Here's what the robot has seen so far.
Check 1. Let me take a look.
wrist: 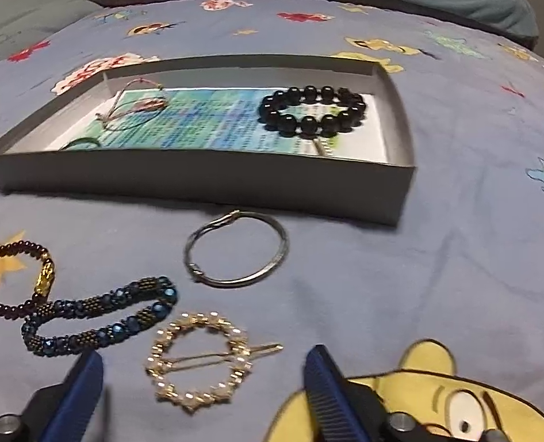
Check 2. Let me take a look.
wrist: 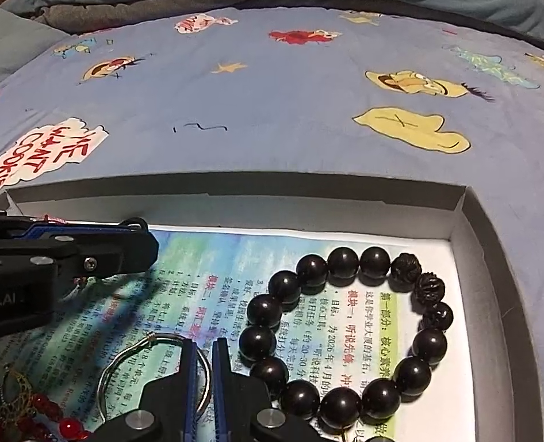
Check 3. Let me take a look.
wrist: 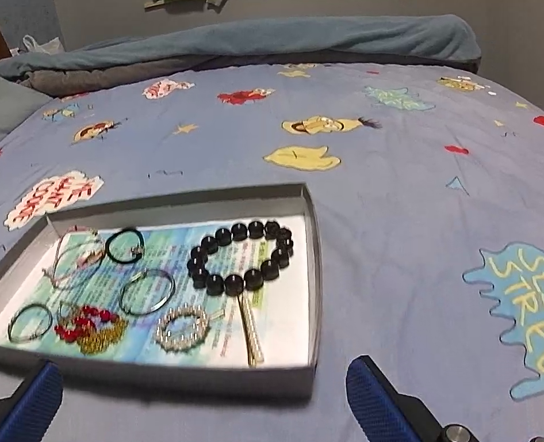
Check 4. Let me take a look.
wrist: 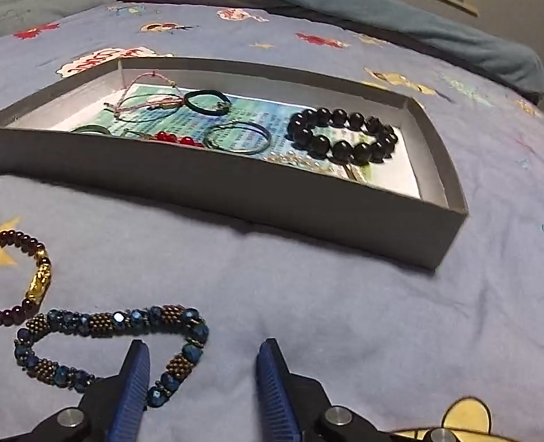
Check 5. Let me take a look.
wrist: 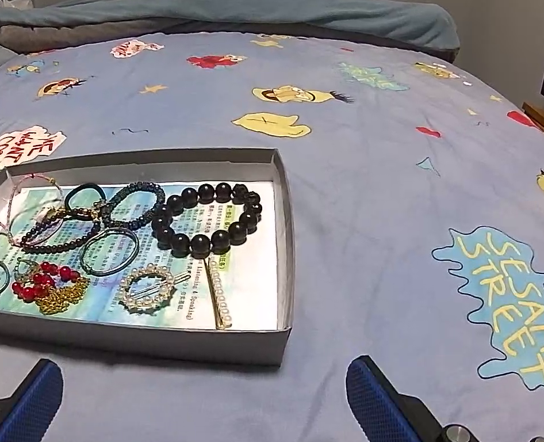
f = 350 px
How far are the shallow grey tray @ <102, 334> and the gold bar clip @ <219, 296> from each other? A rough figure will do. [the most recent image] ~3 in
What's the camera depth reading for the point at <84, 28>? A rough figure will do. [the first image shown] ~29 in
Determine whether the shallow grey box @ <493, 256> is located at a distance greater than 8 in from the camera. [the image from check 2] nope
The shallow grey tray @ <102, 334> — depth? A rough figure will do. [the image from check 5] ~6 in
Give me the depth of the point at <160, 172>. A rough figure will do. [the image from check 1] ~7 in
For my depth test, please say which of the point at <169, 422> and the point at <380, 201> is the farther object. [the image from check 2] the point at <380, 201>
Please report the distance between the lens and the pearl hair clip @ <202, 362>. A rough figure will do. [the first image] ~5 in
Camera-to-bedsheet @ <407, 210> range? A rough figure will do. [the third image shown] ~13 in
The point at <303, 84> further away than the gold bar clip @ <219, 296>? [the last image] yep
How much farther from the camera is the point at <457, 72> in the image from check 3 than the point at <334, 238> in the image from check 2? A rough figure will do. 30 in
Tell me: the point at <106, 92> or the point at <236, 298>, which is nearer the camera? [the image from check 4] the point at <236, 298>
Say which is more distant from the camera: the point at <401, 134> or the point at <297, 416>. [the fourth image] the point at <401, 134>
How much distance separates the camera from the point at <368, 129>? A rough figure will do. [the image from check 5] ~18 in
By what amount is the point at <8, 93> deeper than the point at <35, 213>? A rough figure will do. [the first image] ~9 in
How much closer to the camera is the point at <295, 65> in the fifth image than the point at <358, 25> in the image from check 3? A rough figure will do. 13 in
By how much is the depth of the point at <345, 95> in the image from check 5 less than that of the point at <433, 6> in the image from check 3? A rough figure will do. 51 in
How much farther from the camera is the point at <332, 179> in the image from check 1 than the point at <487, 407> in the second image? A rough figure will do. 3 in
